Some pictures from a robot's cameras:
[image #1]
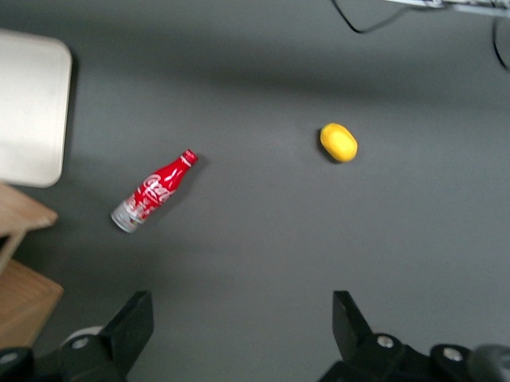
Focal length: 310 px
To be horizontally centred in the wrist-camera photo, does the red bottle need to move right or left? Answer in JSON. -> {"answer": "right"}
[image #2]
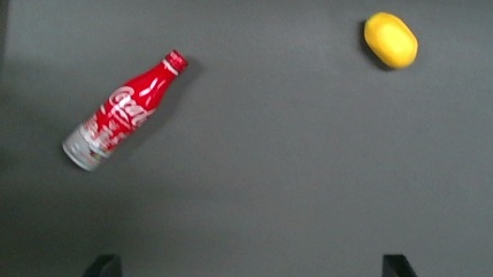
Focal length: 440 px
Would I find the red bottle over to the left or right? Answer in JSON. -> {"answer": "left"}
